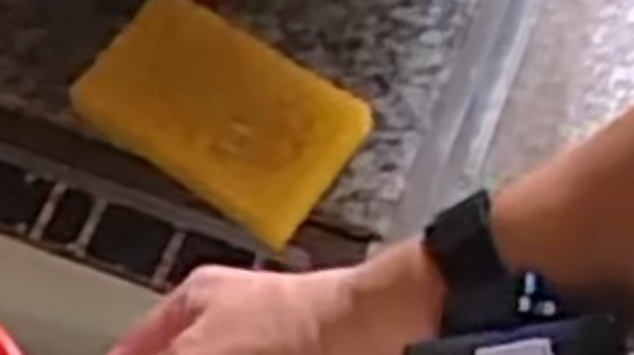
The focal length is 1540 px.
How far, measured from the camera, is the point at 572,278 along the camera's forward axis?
49.7cm

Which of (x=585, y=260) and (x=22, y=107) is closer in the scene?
(x=585, y=260)

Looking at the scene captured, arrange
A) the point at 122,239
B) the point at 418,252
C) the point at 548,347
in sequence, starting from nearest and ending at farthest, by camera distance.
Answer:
the point at 548,347
the point at 418,252
the point at 122,239

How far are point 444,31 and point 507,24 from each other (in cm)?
82.2

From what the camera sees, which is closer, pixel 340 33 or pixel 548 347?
pixel 548 347

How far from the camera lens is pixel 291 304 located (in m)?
0.548

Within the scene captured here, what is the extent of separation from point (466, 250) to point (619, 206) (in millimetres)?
56

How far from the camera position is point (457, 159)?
149.1 centimetres

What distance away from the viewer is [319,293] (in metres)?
0.547

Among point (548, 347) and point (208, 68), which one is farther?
point (208, 68)

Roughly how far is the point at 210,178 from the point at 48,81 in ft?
0.343

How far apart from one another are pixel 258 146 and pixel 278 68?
0.042m

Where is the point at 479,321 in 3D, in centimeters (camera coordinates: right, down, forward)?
(5.3, 4.7, 50.0)

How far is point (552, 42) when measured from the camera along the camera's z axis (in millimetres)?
1729

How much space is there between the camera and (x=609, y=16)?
1760 mm

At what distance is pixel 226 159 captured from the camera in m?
0.723

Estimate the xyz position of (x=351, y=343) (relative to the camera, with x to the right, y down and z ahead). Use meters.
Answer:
(0.012, 0.058, 0.539)

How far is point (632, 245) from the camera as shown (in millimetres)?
489

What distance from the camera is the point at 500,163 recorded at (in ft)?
5.315

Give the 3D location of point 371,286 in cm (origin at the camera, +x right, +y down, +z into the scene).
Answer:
(1.9, 3.8, 53.7)

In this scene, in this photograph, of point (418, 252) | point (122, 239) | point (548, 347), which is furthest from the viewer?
point (122, 239)

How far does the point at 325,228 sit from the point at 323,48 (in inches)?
4.00

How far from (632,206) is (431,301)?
8.2cm
